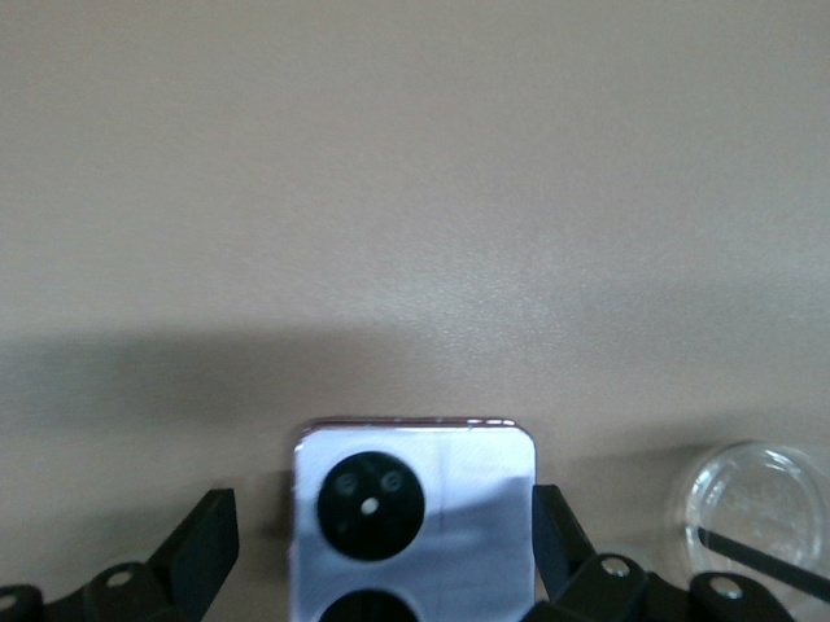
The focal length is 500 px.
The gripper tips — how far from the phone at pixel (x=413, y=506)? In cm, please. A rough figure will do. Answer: From the fingertips, the distance to the phone at pixel (x=413, y=506) comes to 1 cm.
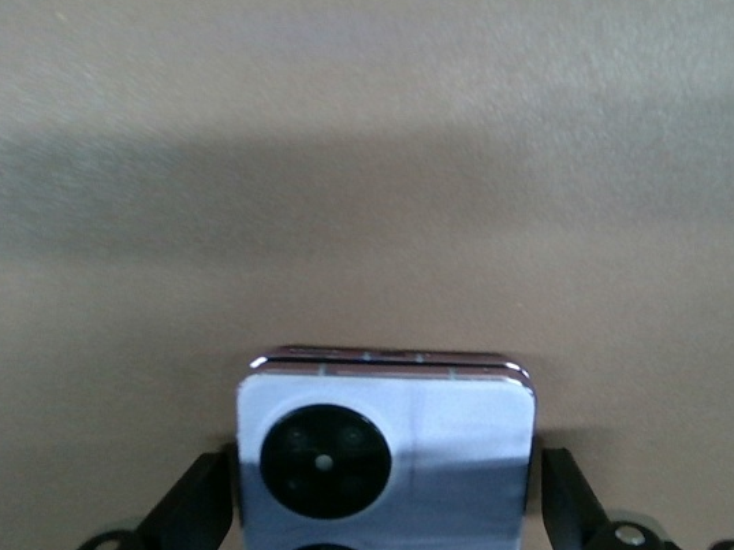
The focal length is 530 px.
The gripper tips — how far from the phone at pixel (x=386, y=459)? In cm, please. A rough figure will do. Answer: From the fingertips, the distance to the phone at pixel (x=386, y=459) comes to 4 cm.
